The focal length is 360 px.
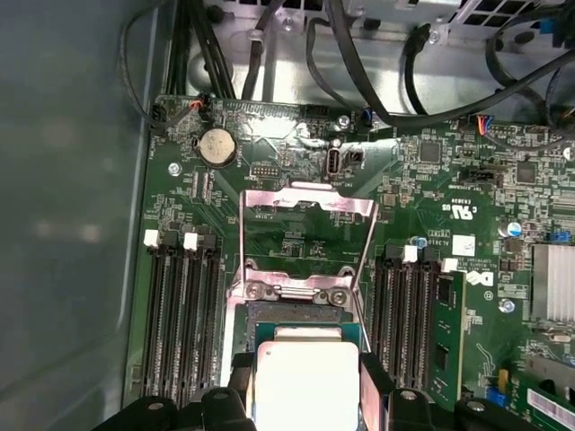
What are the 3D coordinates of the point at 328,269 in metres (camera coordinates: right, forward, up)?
(0.024, 0.201, -0.029)

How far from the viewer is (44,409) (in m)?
0.13

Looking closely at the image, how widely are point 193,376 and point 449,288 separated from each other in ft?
0.47

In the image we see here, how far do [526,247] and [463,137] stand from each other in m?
0.07

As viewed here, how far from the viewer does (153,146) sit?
8.05 inches

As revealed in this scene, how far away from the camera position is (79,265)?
148 mm

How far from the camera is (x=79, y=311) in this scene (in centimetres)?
15.0

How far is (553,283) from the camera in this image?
0.641 feet

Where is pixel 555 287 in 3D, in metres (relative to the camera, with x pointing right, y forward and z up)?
(0.150, 0.195, -0.038)

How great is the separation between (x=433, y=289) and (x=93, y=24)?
20.5cm

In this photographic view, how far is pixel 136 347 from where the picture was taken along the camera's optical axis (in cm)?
19.5

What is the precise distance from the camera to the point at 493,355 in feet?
0.66

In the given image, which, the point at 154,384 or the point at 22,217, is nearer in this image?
the point at 22,217

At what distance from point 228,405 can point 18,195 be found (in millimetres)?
91

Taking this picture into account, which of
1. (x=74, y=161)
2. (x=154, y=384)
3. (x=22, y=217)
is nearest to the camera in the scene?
(x=22, y=217)

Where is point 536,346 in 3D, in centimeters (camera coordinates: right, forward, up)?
(14.3, 20.0, -7.2)

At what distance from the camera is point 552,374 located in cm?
16.2

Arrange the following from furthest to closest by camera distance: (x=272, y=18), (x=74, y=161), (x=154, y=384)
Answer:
(x=272, y=18) → (x=154, y=384) → (x=74, y=161)

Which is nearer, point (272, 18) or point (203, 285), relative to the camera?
point (203, 285)

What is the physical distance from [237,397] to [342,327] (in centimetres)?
6.5

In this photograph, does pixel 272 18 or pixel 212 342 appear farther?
pixel 272 18

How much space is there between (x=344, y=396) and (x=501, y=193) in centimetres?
14.8

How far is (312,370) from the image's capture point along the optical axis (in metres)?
0.14
